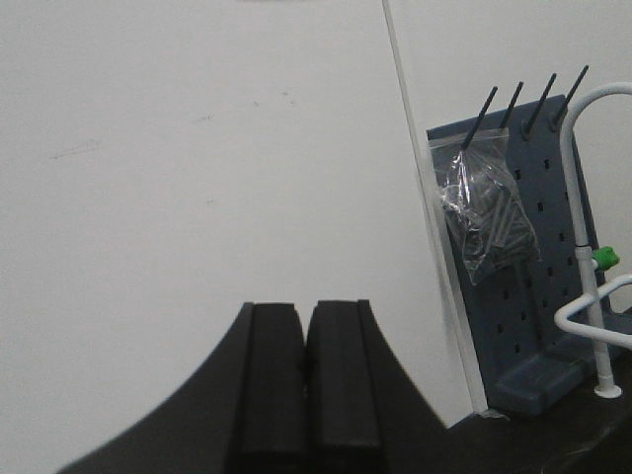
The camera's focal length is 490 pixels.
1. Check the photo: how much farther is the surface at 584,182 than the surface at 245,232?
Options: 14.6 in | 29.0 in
14.6 in
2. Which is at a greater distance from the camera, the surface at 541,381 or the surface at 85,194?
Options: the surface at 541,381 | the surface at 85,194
the surface at 541,381
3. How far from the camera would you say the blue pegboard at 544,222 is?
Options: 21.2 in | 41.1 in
41.1 in
